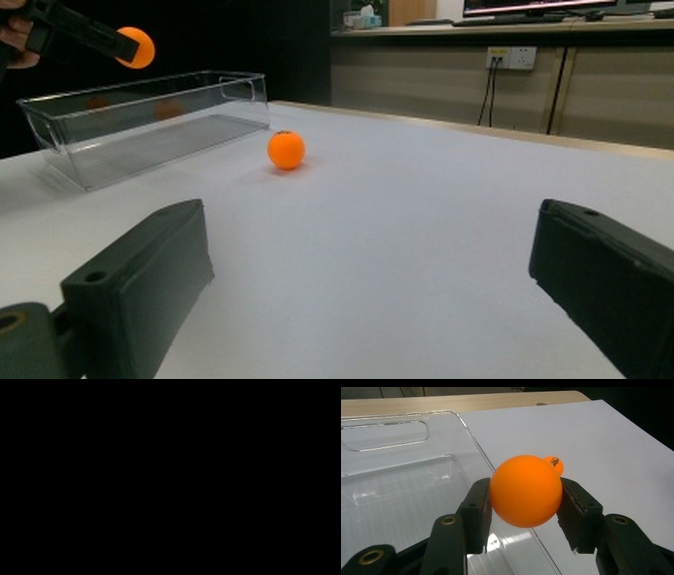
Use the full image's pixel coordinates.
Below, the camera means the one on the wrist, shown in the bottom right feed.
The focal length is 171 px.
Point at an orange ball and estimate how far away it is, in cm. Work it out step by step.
Position in the image: (525, 490)
Opposite edges: (525, 527), (527, 455)
Size in pixels = √((527 − 525)² + (527 − 455)²) = 72 px
Real size ≈ 3.3 cm
Distance from the camera = focal length × real size ÷ size in pixels = 171 × 3.3 ÷ 72 = 7.8 cm
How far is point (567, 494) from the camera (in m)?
0.08
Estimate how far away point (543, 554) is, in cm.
13.1
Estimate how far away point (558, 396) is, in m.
0.56
